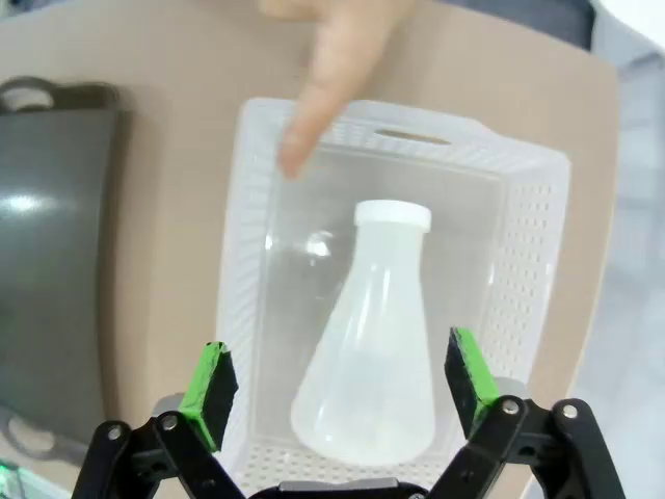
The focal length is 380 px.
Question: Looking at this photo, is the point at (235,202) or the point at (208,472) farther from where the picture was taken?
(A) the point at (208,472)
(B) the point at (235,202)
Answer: B

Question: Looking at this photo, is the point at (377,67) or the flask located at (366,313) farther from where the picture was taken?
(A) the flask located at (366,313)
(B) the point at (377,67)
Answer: B

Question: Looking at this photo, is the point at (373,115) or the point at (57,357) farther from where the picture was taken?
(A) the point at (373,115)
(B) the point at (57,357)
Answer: B

